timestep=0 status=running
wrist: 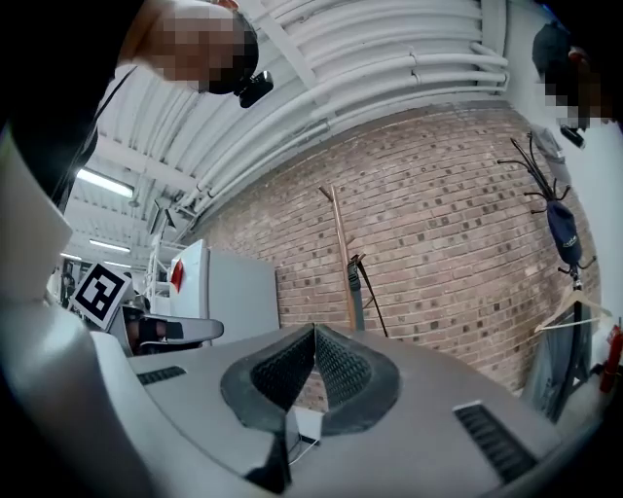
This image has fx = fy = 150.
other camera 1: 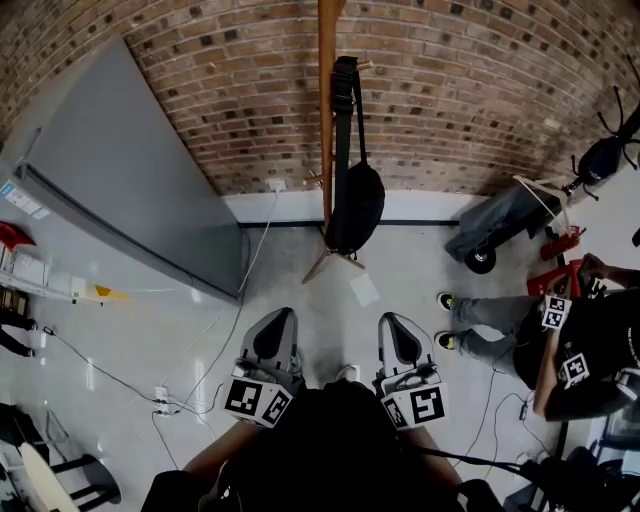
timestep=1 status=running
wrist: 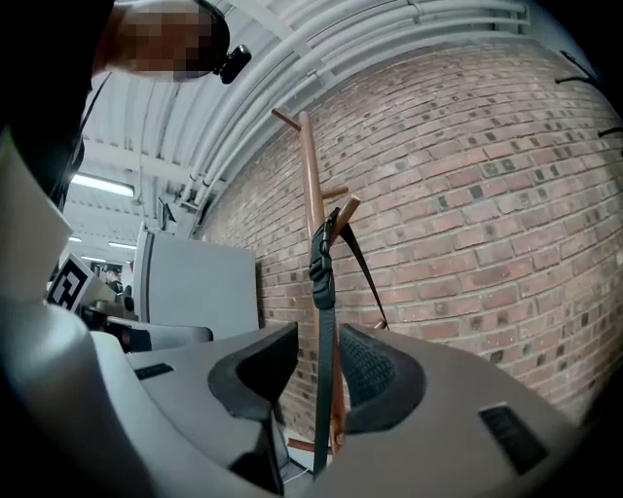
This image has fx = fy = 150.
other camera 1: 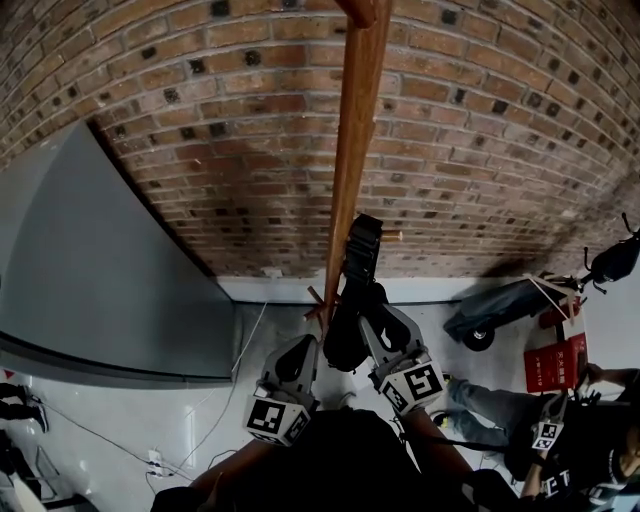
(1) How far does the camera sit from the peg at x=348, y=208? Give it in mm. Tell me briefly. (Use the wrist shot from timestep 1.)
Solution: Maybe 178mm.
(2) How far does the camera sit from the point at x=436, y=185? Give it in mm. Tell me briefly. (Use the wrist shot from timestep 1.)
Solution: It's roughly 352mm from the lens.
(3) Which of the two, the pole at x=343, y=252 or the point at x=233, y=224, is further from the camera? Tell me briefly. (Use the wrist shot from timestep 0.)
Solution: The point at x=233, y=224 is further.
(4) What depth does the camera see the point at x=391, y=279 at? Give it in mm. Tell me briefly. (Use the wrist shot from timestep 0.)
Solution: Somewhere near 732mm.
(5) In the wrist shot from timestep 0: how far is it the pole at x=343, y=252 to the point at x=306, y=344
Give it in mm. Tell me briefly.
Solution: About 510mm.
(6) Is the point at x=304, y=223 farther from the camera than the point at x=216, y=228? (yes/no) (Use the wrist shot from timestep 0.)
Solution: no
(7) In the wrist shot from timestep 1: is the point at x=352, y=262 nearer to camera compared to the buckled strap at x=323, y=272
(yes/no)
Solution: no
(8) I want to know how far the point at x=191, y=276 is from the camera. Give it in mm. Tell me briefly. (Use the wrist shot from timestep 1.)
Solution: 486mm, roughly.
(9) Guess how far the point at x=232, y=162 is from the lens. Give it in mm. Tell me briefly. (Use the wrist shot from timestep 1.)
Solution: Roughly 1380mm.
